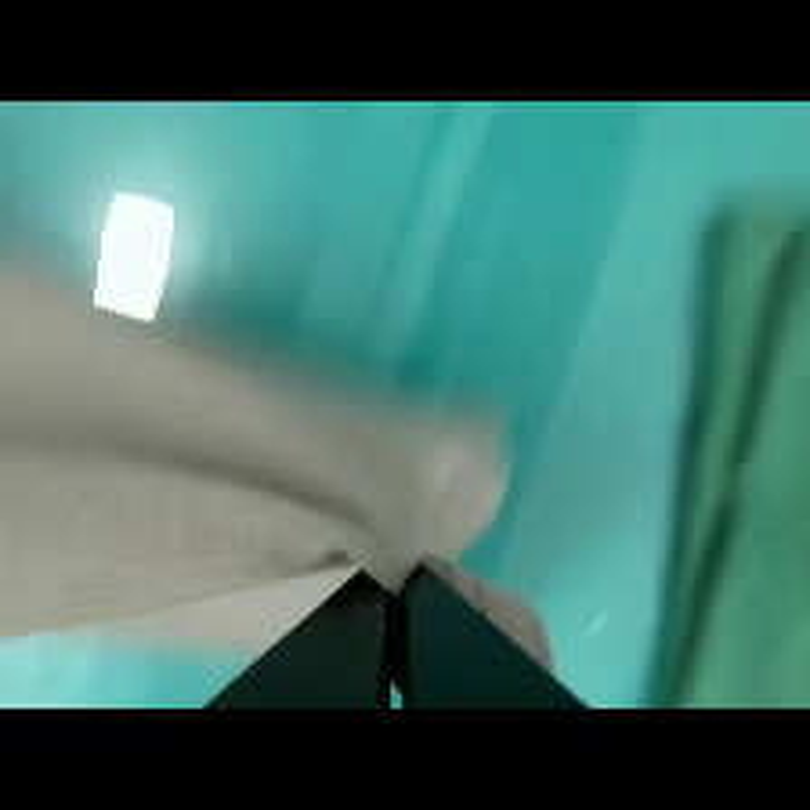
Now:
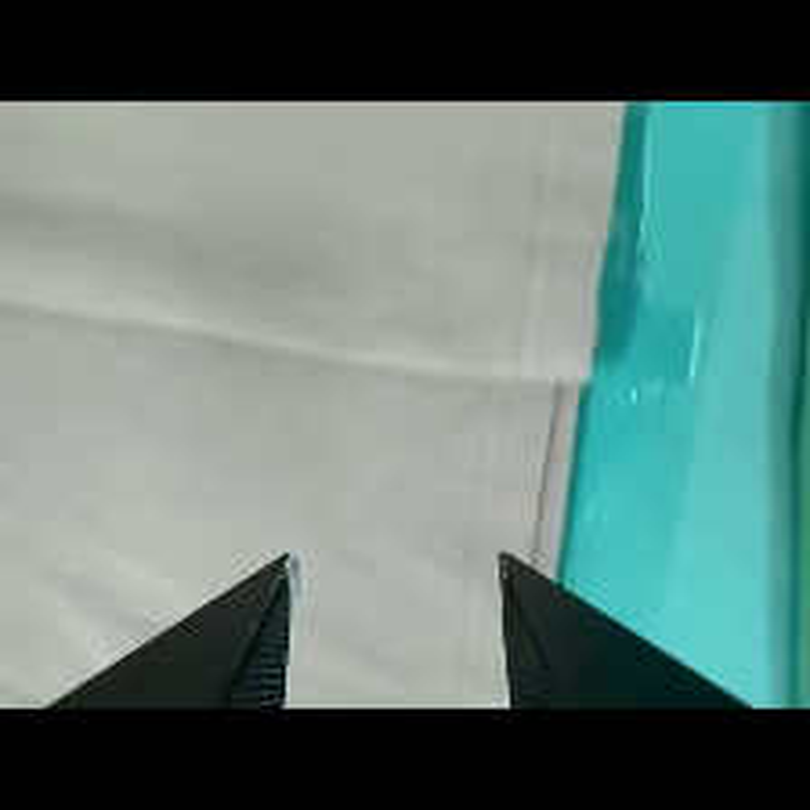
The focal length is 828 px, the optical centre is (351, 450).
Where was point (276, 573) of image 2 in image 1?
on the gripper
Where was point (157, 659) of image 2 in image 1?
on the gripper
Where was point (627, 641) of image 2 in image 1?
on the gripper
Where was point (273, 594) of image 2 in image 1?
on the gripper
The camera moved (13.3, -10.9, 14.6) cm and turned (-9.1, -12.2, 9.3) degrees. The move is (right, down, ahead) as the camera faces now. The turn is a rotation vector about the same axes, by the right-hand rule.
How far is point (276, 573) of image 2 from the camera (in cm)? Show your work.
Same point in image 1: it moves with the camera, so can't triangulate
Depth ≈ 15.7 cm
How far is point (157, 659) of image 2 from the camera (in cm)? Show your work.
Same point in image 1: it moves with the camera, so can't triangulate
Depth ≈ 11.9 cm
